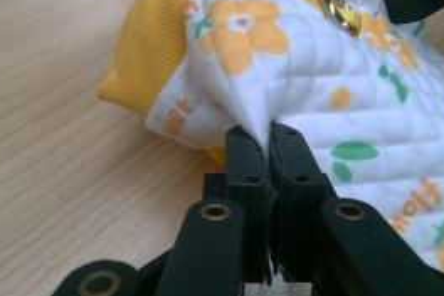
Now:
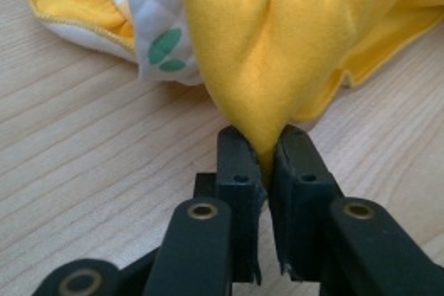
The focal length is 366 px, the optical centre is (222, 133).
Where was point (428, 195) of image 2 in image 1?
hidden
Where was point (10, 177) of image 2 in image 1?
out of view
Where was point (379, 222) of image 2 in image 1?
on the gripper
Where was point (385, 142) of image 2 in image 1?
hidden
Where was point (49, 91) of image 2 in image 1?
out of view
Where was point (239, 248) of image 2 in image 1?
on the gripper
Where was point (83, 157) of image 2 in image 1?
out of view
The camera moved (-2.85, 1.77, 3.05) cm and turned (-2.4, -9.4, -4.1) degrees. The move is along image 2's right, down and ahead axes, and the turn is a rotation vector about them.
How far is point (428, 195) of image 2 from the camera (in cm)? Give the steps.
Match in image 1: hidden, so can't triangulate
Depth ≈ 13.3 cm
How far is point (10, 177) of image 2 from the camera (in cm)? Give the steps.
Match in image 1: out of view, so can't triangulate
Depth ≈ 12.4 cm
